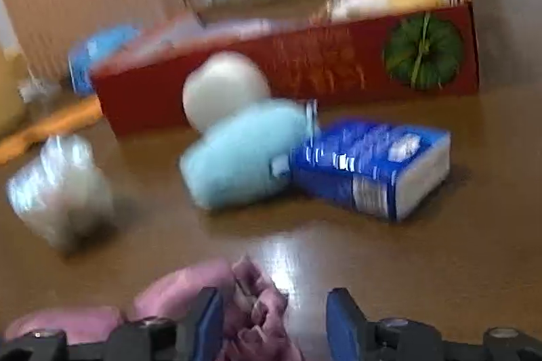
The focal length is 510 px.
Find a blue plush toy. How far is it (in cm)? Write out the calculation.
Pixel: (237, 164)
Endpoints: (185, 182), (311, 129)
Size in pixels = √((311 − 185)² + (182 − 129)²) = 137 px
Physical size ≈ 8.0 cm
Depth = focal length × physical size / size in pixels = 510 × 8.0 / 137 = 29.8 cm
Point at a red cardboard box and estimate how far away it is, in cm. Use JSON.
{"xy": [421, 54], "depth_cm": 34.0}
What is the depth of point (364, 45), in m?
0.35
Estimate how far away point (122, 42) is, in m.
0.63
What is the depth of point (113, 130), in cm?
45.8
